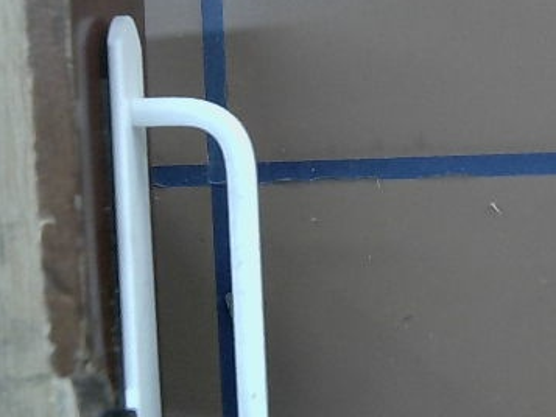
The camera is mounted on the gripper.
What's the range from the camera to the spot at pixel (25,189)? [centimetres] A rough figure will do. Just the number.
22
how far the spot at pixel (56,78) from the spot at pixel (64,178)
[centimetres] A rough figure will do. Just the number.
2
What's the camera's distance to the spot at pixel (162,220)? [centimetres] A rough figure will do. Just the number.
34
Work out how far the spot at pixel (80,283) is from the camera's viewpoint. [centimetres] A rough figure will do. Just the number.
16
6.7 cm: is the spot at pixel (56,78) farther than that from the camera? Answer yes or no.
Yes
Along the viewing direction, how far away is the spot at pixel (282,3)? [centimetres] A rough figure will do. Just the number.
32
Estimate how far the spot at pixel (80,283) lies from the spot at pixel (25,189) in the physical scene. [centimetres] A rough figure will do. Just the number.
8
